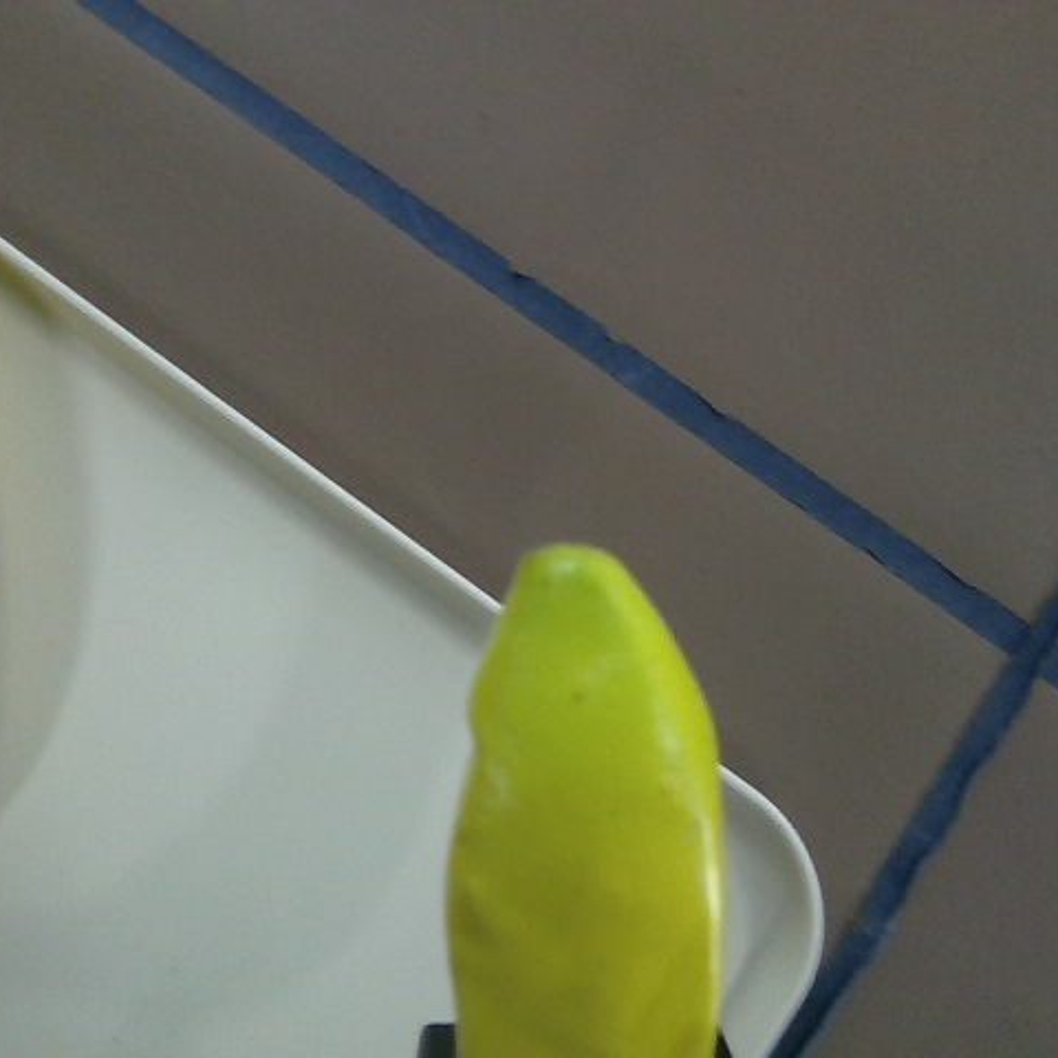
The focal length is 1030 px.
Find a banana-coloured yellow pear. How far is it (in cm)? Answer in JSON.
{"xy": [585, 887], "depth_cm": 14.2}
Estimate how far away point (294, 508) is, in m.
0.260
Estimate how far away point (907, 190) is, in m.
0.269
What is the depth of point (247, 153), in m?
0.273
